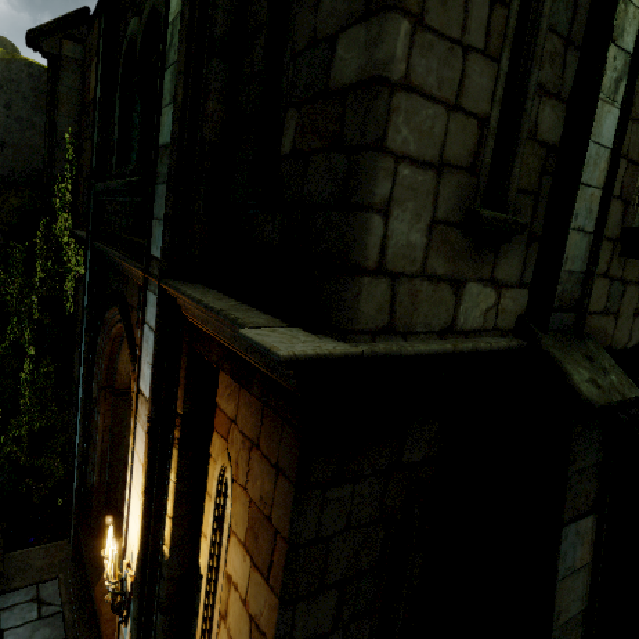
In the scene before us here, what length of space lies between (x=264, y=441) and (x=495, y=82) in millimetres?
2652

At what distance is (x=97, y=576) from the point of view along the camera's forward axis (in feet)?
21.1

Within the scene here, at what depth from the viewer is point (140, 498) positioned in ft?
13.1

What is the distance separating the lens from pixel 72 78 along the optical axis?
30.2 feet

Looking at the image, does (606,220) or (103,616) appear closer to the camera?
(606,220)

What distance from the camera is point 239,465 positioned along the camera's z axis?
340 cm

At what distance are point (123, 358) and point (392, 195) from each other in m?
5.60

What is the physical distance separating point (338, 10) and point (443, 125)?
2.77ft

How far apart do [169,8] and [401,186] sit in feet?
9.50

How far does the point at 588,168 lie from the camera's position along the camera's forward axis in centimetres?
311

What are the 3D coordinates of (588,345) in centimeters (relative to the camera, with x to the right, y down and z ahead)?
(195, 18, 342)

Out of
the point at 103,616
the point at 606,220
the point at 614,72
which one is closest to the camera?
the point at 614,72

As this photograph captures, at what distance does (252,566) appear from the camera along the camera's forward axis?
10.6 ft

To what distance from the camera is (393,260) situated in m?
2.38

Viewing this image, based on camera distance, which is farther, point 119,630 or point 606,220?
point 119,630

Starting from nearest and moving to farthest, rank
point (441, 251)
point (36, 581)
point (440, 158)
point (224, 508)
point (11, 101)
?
point (440, 158)
point (441, 251)
point (224, 508)
point (36, 581)
point (11, 101)

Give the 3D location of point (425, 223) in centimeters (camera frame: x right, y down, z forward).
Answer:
(57, -53, 246)

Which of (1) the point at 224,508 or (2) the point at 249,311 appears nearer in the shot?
(2) the point at 249,311

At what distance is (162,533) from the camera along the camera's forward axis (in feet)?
13.2

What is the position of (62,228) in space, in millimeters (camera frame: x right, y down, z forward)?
(-5596, -1975, 9114)

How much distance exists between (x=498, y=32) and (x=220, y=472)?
3603mm

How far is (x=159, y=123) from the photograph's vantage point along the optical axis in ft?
12.3

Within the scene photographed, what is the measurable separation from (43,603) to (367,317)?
7.74m
